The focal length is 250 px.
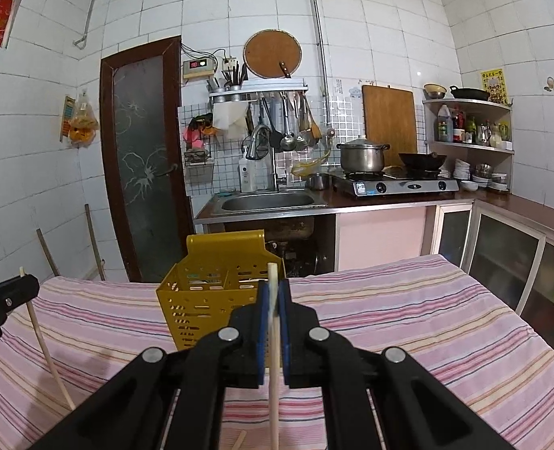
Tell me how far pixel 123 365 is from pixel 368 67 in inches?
75.32

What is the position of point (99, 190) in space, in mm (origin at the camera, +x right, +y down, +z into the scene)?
(-1312, -255, 1479)

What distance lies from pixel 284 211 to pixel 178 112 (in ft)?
3.259

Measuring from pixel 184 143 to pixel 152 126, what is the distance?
0.276 m

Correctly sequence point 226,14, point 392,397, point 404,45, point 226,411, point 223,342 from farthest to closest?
point 404,45 → point 226,14 → point 226,411 → point 223,342 → point 392,397

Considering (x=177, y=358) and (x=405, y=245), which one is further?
(x=405, y=245)

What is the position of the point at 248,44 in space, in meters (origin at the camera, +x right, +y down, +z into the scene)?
(-0.177, -1.149, 1.265)

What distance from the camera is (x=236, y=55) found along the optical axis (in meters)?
1.294

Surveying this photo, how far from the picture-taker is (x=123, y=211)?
5.111ft

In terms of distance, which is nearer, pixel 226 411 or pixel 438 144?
pixel 226 411

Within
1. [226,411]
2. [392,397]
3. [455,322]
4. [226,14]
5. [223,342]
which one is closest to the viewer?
[392,397]

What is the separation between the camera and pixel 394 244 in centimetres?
120.1

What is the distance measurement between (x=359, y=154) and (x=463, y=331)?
104.0 cm

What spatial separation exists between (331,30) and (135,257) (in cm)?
220.0

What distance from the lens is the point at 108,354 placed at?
0.282m

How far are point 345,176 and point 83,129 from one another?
5.849 ft

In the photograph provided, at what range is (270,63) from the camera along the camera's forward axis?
4.334 ft

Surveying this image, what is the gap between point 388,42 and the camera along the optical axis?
1.323m

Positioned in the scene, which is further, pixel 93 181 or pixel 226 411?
pixel 93 181

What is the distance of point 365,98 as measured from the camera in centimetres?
143.2

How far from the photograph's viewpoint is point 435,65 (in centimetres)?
138.5

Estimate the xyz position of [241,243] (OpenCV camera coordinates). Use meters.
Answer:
(-0.046, 0.024, 0.321)

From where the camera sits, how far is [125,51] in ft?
3.899
